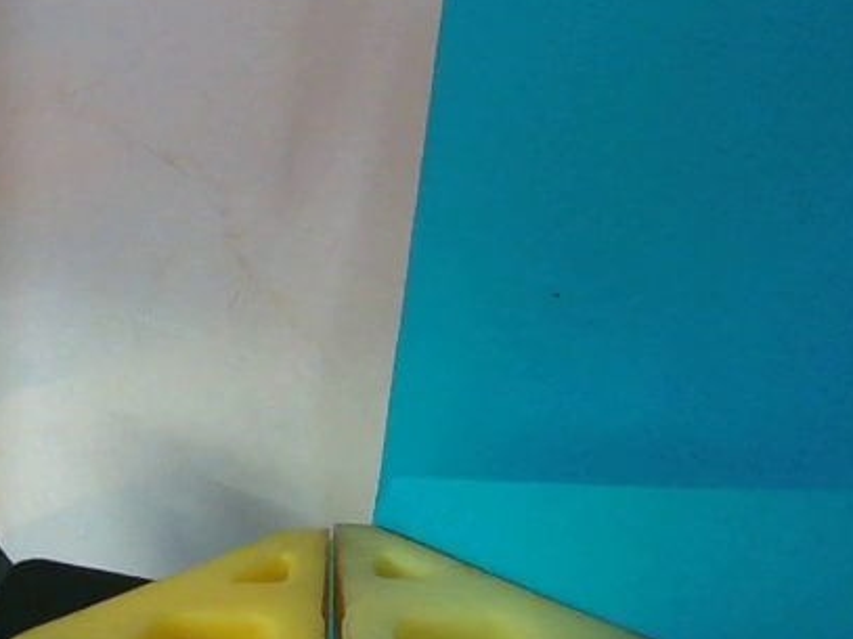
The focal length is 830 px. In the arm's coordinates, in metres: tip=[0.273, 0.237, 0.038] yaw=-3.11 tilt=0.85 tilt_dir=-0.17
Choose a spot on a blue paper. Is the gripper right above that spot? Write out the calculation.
Blue paper: pixel (694, 399)
Going straight down, the gripper lands at: (478, 484)
Offset right in the image: about 0.032 m
Offset up in the image: about 0.029 m
Image right, in the arm's axes = (cos(yaw), sin(yaw)) = (cos(-3.11), sin(-3.11)) = (-1.000, -0.032)
Image up, in the arm's axes = (-sin(yaw), cos(yaw)) = (0.032, -1.000)
Move = offset right * image right + offset up * image up = 0.032 * (-1.000, -0.032) + 0.029 * (0.032, -1.000) = (-0.031, -0.030) m
Target = tip + move = (0.273, 0.237) + (-0.031, -0.030) = (0.242, 0.207) m
Length of the move = sqrt((-0.031)^2 + (-0.030)^2) = 0.043 m
Lined up (within 0.02 m)? 0.043 >= 0.02, so no
